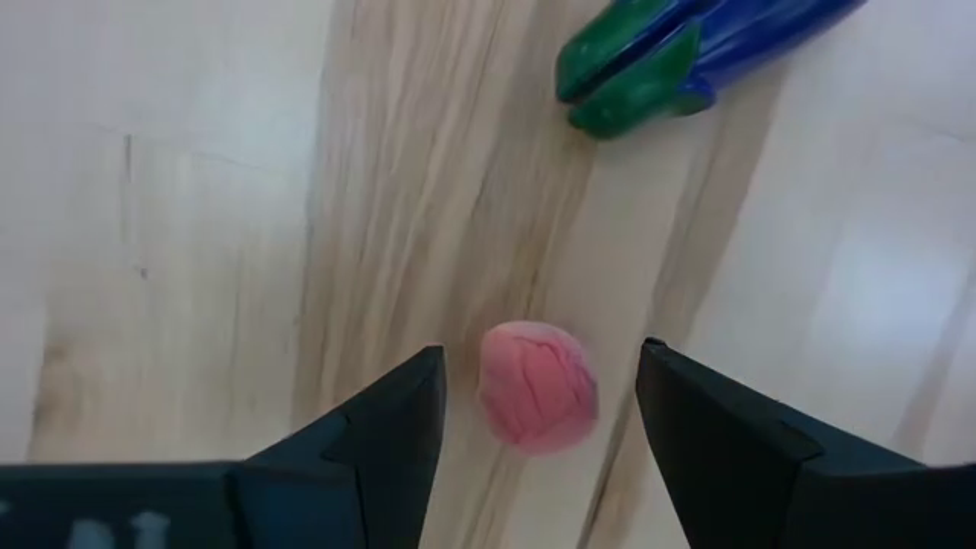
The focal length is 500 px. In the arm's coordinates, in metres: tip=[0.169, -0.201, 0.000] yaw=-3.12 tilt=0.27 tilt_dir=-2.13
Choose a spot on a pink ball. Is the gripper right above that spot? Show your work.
Pink ball: pixel (537, 388)
Spot straight below the gripper: (535, 362)
Error right in the picture ≈ 0.000 m
Error up in the picture ≈ -0.006 m
Picture right, in the arm's axes = (cos(yaw), sin(yaw)) = (cos(-3.12), sin(-3.12)) = (-1.000, -0.022)
Picture up, in the arm's axes = (-sin(yaw), cos(yaw)) = (0.022, -1.000)
Move = error right × picture right + error up × picture up = 0.000 × (-1.000, -0.022) + (-0.006) × (0.022, -1.000) = (0.000, 0.006) m
Goal = tip + move = (0.169, -0.201) + (0.000, 0.006) = (0.169, -0.195) m
Length of the move = √(0.000² + 0.006²) = 0.006 m
Lined up (within 0.02 m)? 0.006 < 0.02, so yes
